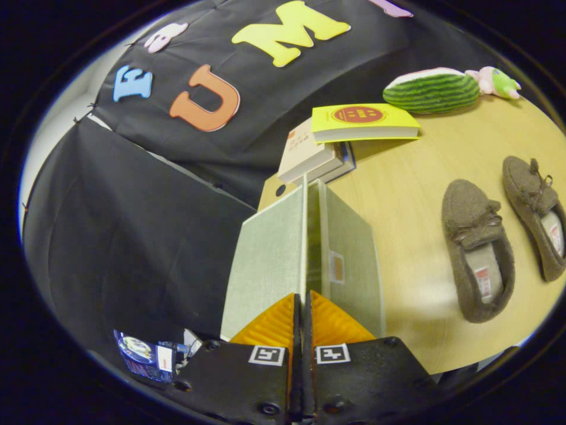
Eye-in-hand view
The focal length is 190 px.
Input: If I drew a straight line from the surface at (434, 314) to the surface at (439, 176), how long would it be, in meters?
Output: 0.294 meters
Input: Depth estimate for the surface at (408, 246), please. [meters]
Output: 0.267 meters
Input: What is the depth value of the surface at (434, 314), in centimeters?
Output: 16.4 centimeters
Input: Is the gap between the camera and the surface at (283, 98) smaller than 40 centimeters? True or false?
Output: false
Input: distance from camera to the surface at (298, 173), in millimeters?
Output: 496 millimeters
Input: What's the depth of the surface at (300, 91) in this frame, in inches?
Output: 21.6 inches
